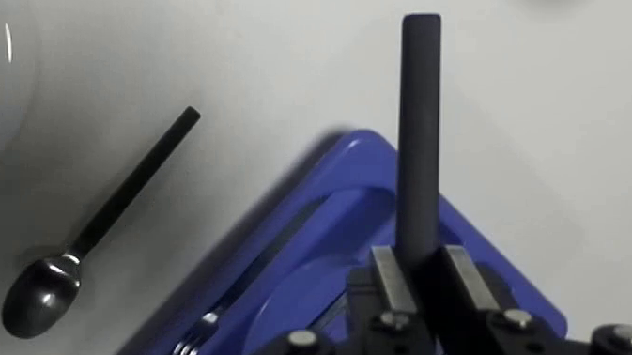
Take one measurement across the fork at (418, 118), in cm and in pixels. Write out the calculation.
Physical size ≈ 6.3 cm
Edges: (418, 14), (418, 268)
Size in the image = 268 - 14 = 254 px
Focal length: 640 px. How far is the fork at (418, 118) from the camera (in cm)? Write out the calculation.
Depth = focal length × physical size / size in the image = 640 × 6.3 / 254 = 15.9 cm
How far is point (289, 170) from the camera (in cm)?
45.4
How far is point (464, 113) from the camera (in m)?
0.474
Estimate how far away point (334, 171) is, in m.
0.413
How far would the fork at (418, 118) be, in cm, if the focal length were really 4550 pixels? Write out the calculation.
Depth = focal length × physical size / size in the image = 4550 × 6.3 / 254 = 112.9 cm
